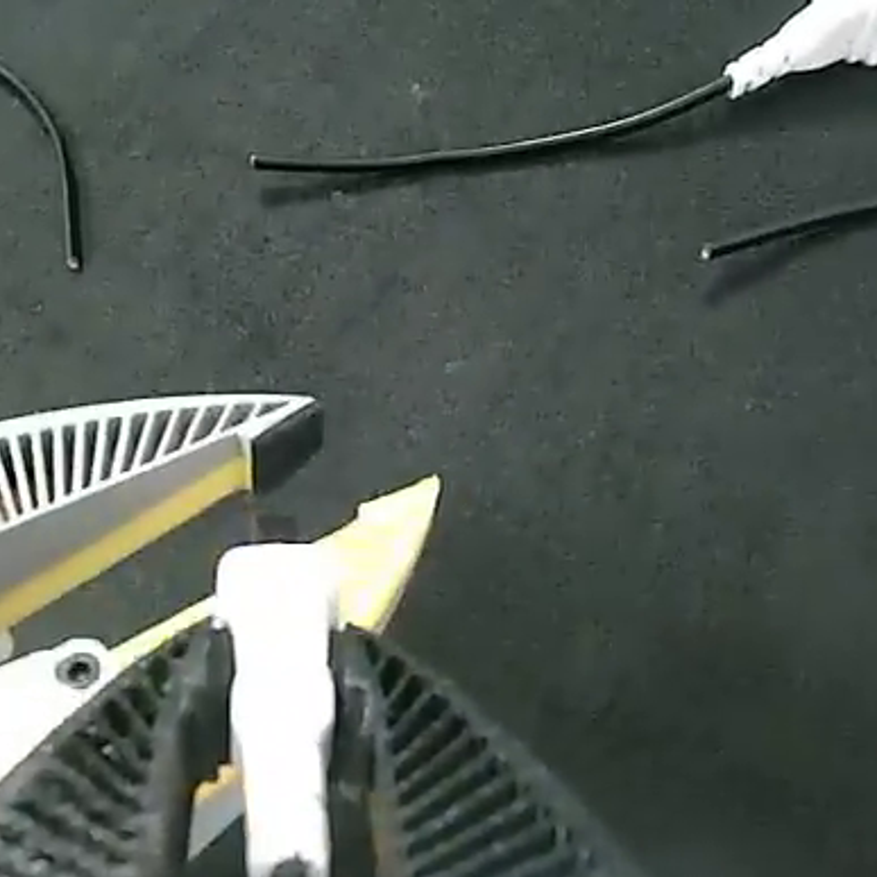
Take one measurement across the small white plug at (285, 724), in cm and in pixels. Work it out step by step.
Real size ~ 1.2 cm
Edge pixels: (230, 724), (334, 724)
Size in the image = 334 - 230 = 104 px
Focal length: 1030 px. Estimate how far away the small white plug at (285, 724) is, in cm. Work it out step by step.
Distance from the camera = focal length * real size / size in the image = 1030 * 1.2 / 104 = 11.9 cm
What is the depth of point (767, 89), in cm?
27.5
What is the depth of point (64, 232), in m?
0.291
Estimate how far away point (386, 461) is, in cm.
26.0
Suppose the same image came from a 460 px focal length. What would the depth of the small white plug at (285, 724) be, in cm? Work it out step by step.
Distance from the camera = focal length * real size / size in the image = 460 * 1.2 / 104 = 5.3 cm
